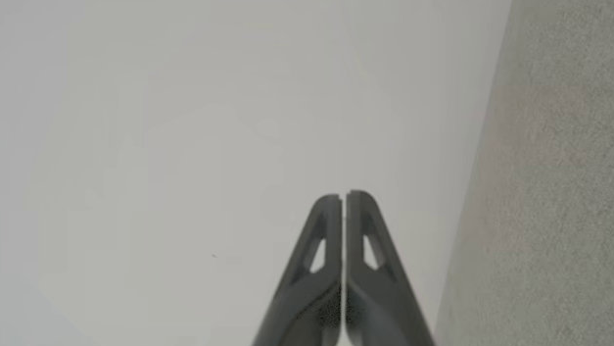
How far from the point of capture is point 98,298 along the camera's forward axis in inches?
26.15

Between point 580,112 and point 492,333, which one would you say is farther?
point 492,333

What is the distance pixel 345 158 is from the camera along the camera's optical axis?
0.58 meters

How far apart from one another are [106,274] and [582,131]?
59.2cm

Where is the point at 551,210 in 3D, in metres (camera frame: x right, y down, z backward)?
(0.137, 0.021, -0.264)

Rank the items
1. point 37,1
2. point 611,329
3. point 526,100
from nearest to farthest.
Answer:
point 611,329 → point 526,100 → point 37,1

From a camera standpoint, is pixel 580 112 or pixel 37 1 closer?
pixel 580 112

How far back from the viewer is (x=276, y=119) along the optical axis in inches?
21.77

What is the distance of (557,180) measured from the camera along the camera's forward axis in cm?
25.7

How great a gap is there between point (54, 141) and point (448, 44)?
455 mm

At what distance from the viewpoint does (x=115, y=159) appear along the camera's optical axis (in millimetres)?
571

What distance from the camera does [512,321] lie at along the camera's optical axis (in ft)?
1.05

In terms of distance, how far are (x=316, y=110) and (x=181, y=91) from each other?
0.496 feet

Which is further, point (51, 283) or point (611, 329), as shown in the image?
point (51, 283)

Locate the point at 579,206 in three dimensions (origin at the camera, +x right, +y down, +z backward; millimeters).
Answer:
(135, 17, -234)

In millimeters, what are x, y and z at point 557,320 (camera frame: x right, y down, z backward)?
(134, 79, -258)

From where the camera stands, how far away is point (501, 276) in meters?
0.34

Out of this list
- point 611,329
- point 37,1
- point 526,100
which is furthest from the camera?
point 37,1

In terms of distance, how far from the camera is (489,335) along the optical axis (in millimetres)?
370

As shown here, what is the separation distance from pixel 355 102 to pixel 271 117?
98 millimetres

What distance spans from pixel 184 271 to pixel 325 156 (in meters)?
0.24

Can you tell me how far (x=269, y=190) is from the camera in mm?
598

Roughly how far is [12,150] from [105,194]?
0.11 meters
